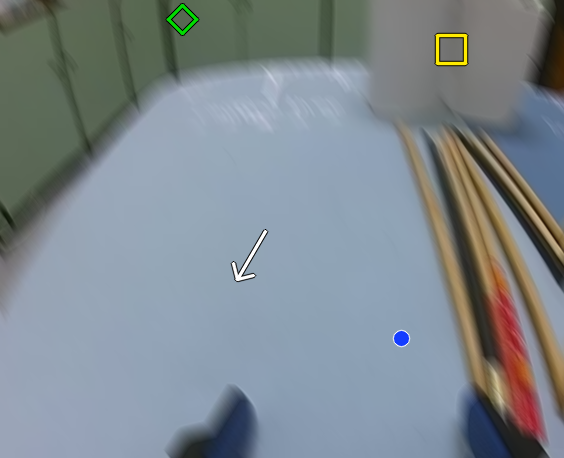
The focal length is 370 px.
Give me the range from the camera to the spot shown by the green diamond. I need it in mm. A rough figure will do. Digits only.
1869
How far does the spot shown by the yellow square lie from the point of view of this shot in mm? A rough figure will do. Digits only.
259
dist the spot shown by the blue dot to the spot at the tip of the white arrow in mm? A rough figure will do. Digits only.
78
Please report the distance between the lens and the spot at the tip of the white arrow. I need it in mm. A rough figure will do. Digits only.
171
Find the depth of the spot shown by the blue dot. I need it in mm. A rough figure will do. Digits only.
137
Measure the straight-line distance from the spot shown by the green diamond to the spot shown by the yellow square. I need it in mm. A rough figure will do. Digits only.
2079
